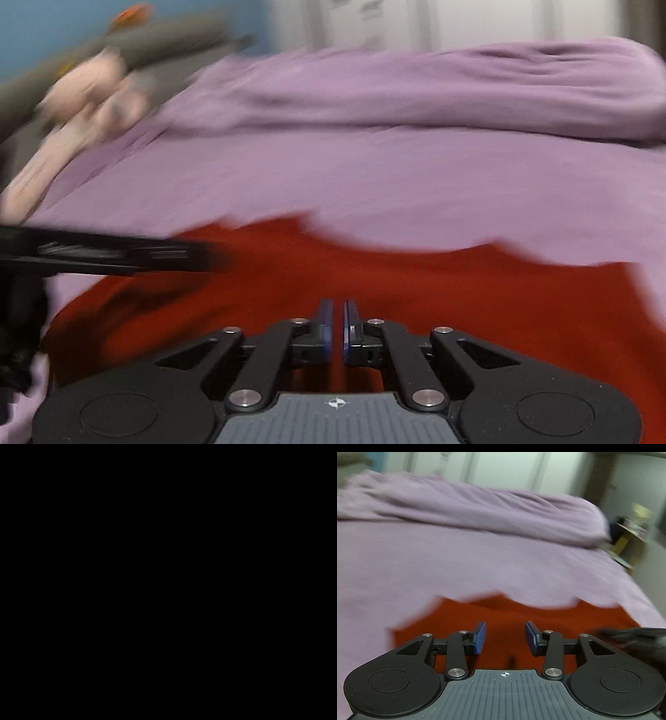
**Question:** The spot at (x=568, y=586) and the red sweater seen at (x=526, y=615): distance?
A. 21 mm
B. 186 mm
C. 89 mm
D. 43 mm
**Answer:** B

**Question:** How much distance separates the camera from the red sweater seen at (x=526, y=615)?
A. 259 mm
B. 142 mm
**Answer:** A

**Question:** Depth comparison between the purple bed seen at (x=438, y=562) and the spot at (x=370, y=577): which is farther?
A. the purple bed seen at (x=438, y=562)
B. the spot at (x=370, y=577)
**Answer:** A

